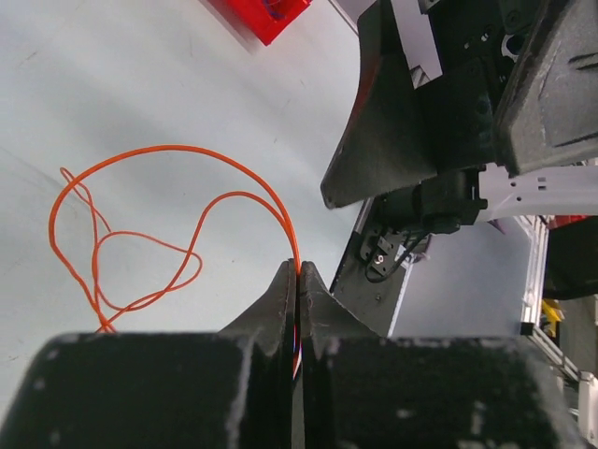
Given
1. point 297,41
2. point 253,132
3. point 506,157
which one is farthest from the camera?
point 297,41

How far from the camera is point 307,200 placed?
1.574 feet

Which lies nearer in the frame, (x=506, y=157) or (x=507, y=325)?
(x=506, y=157)

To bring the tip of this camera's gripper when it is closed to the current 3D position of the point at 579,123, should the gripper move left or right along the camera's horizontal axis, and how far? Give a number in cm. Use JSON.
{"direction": "right", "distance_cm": 8.2}

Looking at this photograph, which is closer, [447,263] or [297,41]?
[297,41]

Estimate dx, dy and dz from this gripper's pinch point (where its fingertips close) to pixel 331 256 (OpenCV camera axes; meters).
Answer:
(0.041, 0.021, 0.340)

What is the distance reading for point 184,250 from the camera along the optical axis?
0.372 meters

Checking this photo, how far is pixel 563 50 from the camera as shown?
0.102m

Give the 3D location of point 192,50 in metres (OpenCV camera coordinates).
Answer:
(-0.125, -0.201, 0.412)

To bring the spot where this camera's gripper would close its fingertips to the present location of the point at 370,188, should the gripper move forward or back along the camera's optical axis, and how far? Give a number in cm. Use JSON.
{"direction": "forward", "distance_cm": 3.4}

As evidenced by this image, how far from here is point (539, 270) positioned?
88.9 centimetres

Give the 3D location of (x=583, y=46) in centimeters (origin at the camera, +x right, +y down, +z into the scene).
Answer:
(8.2, -5.3, 10.6)

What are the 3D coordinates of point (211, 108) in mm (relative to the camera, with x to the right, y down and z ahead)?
(-103, -135, 415)

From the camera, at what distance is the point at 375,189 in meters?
0.185

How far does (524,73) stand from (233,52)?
1.355 feet

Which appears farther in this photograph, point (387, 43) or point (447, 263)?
point (447, 263)

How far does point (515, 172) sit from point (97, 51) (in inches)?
15.46

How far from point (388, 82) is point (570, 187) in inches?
13.11

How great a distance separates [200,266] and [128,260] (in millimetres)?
70

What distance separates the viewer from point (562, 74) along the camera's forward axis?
0.102 meters

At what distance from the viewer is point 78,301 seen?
0.310 meters

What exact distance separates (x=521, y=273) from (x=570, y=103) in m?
0.850

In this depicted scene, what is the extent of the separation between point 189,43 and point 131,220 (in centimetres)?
21.4

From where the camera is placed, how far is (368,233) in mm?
524

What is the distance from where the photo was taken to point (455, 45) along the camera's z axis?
0.624ft

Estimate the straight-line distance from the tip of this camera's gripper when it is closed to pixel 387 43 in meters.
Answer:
0.134

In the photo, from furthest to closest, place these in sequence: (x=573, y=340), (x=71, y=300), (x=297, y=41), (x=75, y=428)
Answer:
1. (x=573, y=340)
2. (x=297, y=41)
3. (x=71, y=300)
4. (x=75, y=428)
